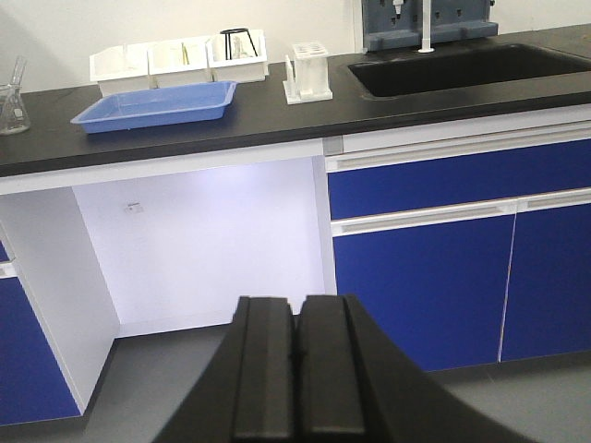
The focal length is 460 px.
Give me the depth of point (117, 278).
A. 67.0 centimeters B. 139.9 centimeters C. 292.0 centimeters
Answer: B.
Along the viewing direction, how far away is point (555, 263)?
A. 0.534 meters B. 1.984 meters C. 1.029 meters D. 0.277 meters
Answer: C.
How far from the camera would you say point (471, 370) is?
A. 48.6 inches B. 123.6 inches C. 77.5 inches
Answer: A.
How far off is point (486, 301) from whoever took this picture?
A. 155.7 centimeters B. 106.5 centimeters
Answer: B.
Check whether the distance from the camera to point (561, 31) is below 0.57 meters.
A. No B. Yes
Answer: A.
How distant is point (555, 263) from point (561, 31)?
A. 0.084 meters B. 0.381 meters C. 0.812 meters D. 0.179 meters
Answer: C.
